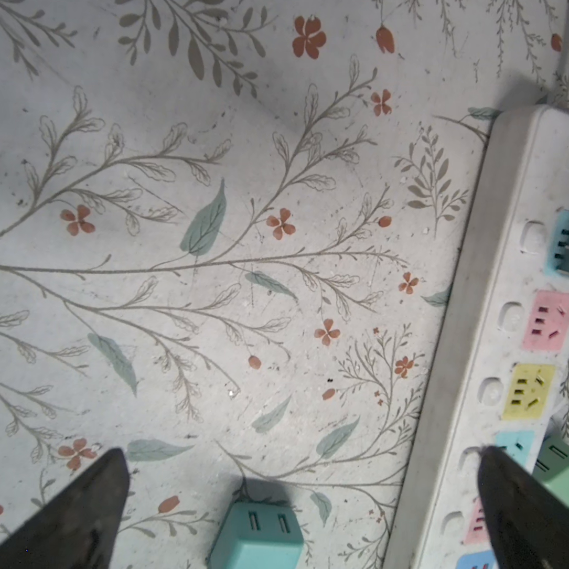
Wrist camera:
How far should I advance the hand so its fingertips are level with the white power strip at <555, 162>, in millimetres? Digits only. 121
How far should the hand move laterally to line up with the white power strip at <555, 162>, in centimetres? right: 13.2
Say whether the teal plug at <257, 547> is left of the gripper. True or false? True
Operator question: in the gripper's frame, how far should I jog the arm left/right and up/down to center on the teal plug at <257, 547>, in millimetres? left: 22 and down: 114
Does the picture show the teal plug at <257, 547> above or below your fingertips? Below
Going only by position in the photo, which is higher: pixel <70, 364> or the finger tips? Pixel <70, 364>
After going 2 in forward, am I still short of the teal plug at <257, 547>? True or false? False
